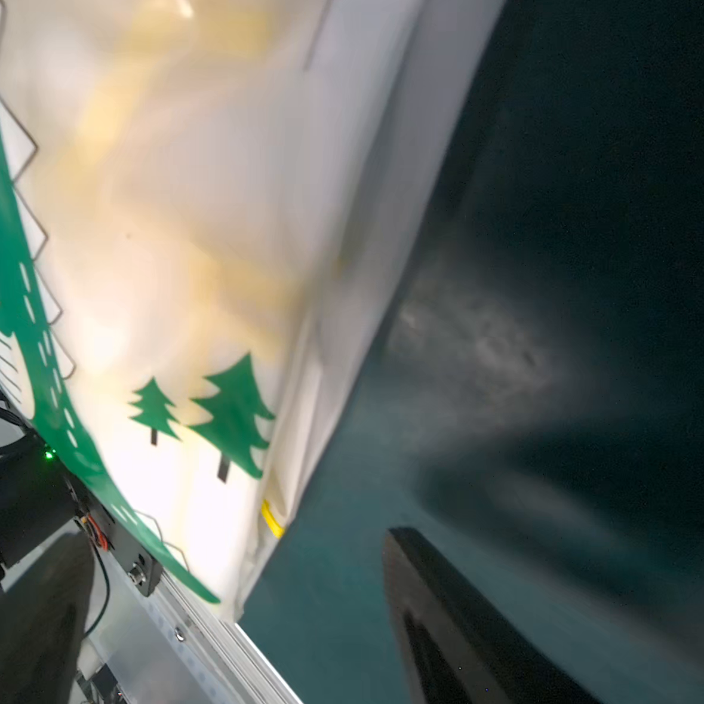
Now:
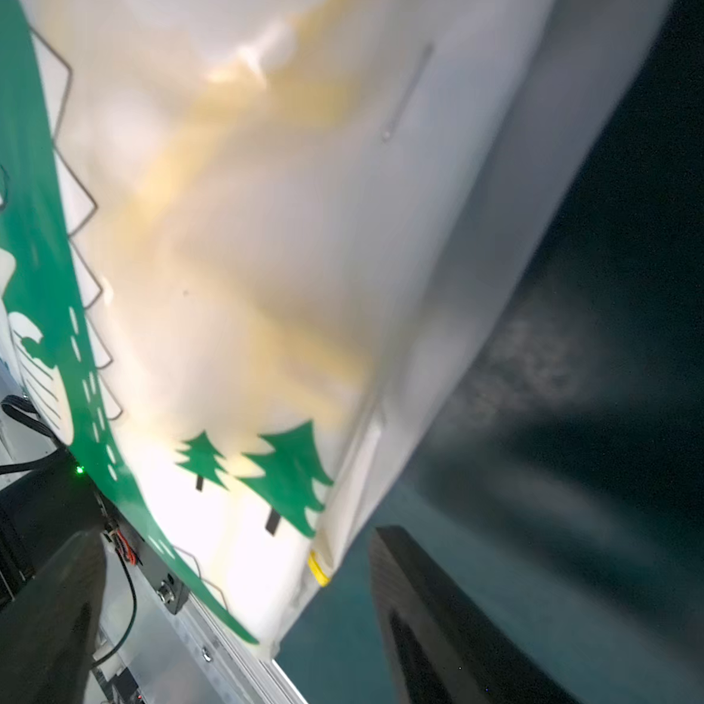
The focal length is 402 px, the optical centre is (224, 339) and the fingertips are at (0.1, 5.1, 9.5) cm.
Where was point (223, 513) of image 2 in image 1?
[178, 466]
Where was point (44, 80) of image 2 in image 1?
out of view
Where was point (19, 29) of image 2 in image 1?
out of view
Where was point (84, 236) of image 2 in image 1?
[27, 180]
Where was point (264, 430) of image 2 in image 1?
[208, 370]
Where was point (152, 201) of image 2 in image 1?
[91, 140]
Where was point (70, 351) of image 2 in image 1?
[24, 312]
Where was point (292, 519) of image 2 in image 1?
[241, 462]
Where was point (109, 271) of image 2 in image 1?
[53, 216]
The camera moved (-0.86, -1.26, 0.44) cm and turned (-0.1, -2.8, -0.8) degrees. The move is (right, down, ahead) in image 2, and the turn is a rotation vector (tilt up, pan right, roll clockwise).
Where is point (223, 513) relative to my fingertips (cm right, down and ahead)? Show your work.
Same point in image 1: (178, 466)
Lens distortion: small
With the camera's turn undone = (178, 466) rotated by (0.1, 2.8, 0.8) degrees = (196, 464)
Shift in y = 464 − 513 = -49 px
Pixels from centre = 464 − 339 = 125 px
Depth = (focal length × move down − pixels from centre × move ahead) ÷ shift = (402 × (-1.26) − 125 × 0.44) ÷ (-49) = (-506.52 − 55) ÷ (-49) = -561.52 ÷ (-49) = 11.5 cm
Right of the camera ≈ 0.0 cm
Down from the camera ≈ 4.6 cm
From the fingertips = (right, down, depth) − fingertips = (0.0, 4.6, 11.5) − (0.1, 5.1, 9.5) = (-0.1, -0.5, 2.0) cm
Is that point where the fingertips would close? no
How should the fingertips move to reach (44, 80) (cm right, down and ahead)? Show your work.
Same point in image 1: out of view, so can't triangulate
Depth by eye ≈ 8.0 cm
Right of the camera ≈ -3.6 cm
Down from the camera ≈ -4.8 cm
From the fingertips = (right, down, depth) − fingertips = (-3.6, -4.8, 8.0) − (0.1, 5.1, 9.5) = (-3.7, -9.9, -1.5) cm
Is that point where the fingertips would close? no
